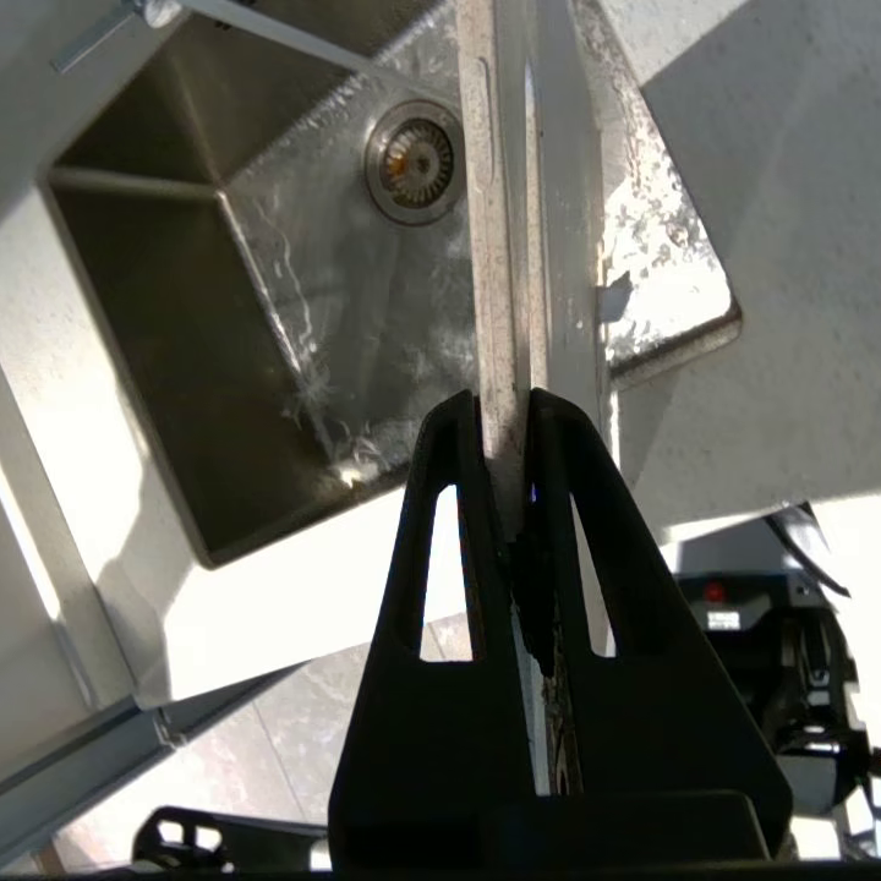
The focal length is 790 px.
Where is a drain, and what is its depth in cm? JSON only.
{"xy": [414, 173], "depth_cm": 79.0}
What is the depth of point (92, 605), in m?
0.800
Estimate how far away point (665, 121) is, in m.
0.442
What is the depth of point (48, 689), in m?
0.756
